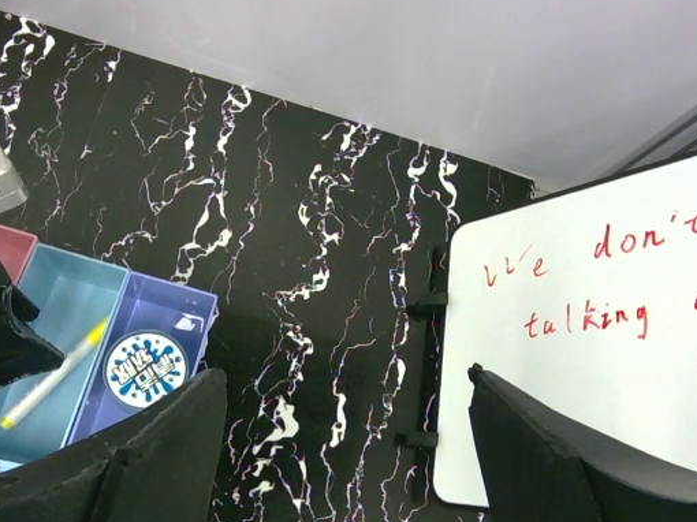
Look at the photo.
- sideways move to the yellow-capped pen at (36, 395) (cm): left: 25.8
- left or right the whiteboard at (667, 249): right
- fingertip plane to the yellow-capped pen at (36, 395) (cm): 15.2
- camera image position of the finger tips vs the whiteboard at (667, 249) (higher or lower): lower
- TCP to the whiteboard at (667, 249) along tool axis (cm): 23.0
